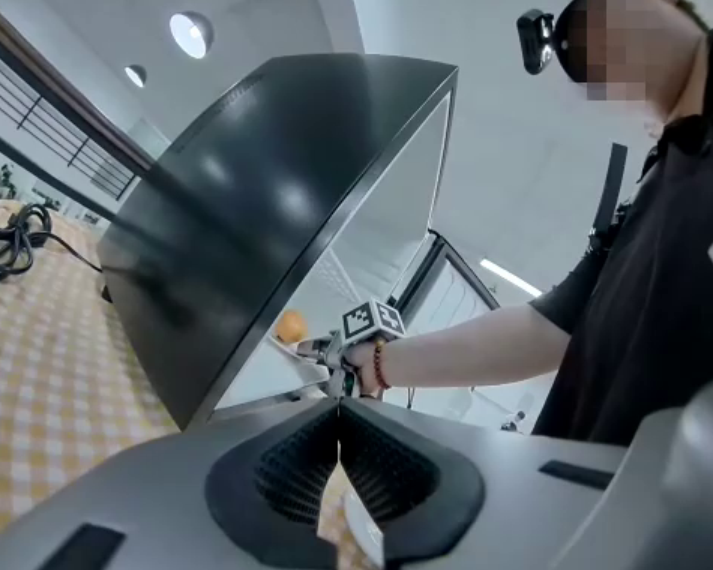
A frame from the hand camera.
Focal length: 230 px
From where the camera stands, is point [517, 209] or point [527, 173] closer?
point [527, 173]

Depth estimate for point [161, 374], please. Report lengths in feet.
0.5

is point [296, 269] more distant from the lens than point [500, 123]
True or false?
False.

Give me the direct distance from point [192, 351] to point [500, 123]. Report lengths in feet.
10.9

